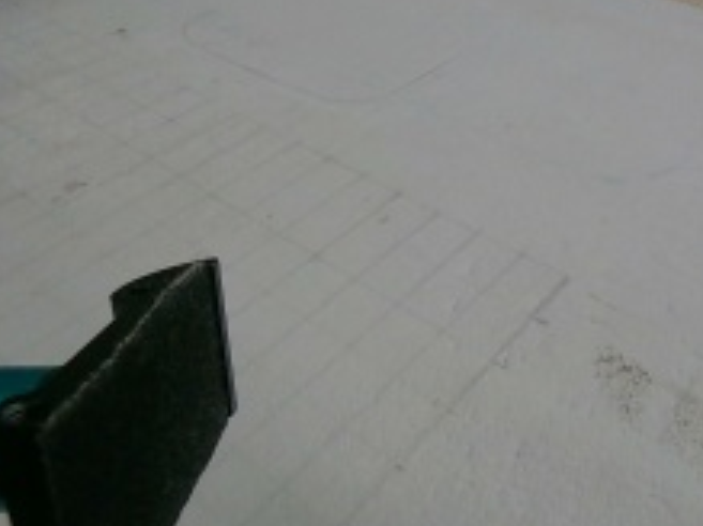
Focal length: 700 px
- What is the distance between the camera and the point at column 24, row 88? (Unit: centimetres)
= 36.3
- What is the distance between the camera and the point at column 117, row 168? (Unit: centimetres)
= 30.7
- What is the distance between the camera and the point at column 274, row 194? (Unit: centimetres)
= 28.8
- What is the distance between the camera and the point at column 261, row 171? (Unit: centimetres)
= 30.0
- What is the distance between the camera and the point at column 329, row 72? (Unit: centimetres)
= 36.2
